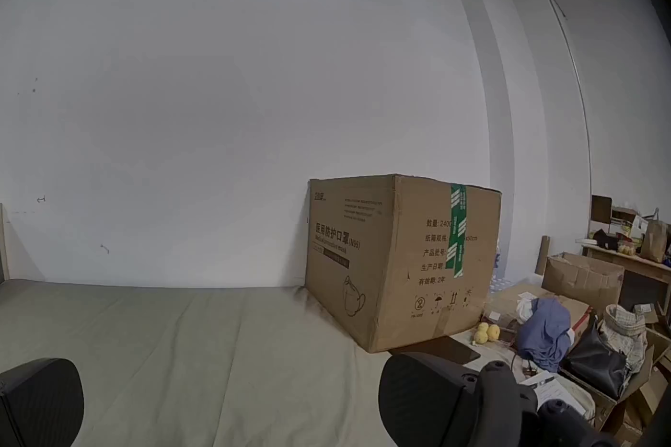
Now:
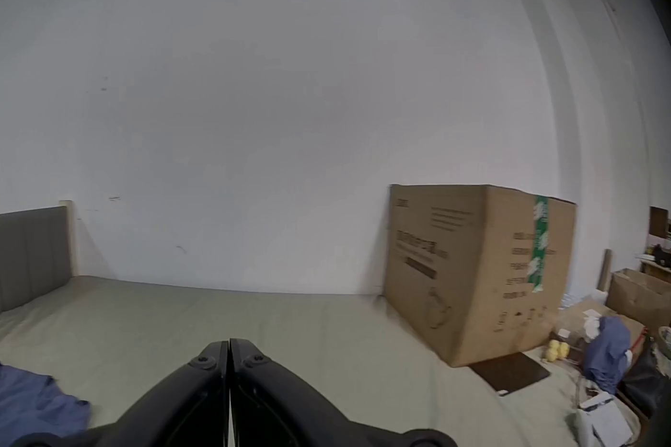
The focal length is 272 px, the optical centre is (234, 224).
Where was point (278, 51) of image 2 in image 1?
[200, 52]
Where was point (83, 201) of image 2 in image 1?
[13, 203]
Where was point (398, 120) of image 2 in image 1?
[317, 117]
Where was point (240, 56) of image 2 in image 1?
[163, 57]
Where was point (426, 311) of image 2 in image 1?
[343, 300]
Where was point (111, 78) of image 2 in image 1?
[40, 79]
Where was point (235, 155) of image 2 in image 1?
[154, 155]
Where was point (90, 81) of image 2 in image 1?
[21, 82]
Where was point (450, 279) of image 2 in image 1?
[362, 267]
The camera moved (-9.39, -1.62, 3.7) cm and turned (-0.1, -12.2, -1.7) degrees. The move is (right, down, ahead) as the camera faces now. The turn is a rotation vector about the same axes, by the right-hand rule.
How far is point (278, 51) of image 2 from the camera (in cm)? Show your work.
Match in image 1: (200, 52)
Lens distortion: too large to triangulate
Depth: about 103.7 cm
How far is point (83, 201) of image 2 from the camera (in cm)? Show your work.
Match in image 1: (13, 203)
Lens distortion: too large to triangulate
Depth: about 122.9 cm
